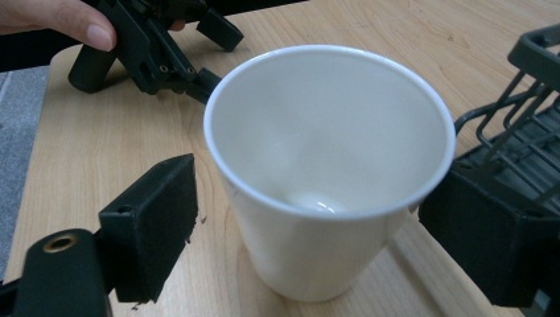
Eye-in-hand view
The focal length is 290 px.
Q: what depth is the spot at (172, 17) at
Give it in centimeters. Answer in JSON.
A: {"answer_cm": 23.1}
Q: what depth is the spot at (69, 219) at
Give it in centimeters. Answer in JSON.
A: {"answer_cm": 17.6}
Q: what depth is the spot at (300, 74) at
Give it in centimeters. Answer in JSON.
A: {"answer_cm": 10.2}
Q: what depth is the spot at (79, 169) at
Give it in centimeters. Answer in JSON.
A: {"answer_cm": 20.0}
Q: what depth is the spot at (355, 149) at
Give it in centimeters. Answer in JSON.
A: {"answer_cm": 12.2}
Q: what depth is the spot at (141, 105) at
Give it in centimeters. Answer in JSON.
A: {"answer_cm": 24.2}
